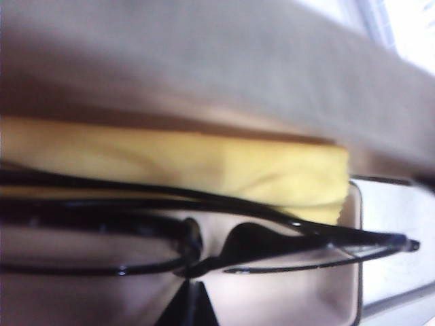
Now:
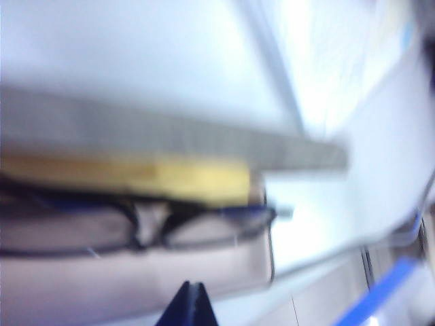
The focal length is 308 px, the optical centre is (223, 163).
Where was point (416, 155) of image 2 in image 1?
out of view
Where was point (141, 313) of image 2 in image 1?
out of view
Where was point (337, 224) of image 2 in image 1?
out of view
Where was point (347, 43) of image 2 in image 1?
out of view
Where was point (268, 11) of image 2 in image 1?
out of view
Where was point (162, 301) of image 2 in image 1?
out of view
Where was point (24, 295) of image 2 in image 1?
out of view
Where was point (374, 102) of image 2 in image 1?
out of view
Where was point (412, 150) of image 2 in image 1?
out of view
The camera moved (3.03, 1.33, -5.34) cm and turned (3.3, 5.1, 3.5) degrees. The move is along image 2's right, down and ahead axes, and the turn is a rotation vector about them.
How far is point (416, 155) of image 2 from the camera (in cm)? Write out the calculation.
Same point in image 1: out of view, so can't triangulate
Depth ~ 32.2 cm
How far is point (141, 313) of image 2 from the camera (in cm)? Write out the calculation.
Same point in image 1: out of view, so can't triangulate
Depth ~ 16.7 cm
